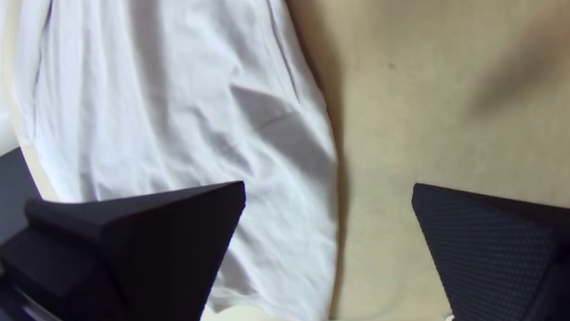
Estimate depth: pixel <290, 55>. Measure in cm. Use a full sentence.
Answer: The z-distance from the camera to pixel <290, 55> is 14 cm.
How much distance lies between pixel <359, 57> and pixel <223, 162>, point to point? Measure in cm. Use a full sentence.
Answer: In the real scene, pixel <359, 57> and pixel <223, 162> are separated by 11 cm, point to point.
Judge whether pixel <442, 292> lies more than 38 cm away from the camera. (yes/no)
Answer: No
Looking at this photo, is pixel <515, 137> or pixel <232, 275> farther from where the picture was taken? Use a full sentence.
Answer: Looking at pixel <515, 137> and pixel <232, 275>, the one further back is pixel <232, 275>.
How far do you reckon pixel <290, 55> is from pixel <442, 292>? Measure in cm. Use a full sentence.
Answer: In the real scene, pixel <290, 55> and pixel <442, 292> are separated by 18 cm, point to point.
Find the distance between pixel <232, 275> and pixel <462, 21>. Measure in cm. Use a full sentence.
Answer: The actual distance between pixel <232, 275> and pixel <462, 21> is close to 25 cm.
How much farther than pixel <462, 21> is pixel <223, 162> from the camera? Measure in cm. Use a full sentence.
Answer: Relative to the camera, pixel <223, 162> is deeper than pixel <462, 21> by 9 cm.
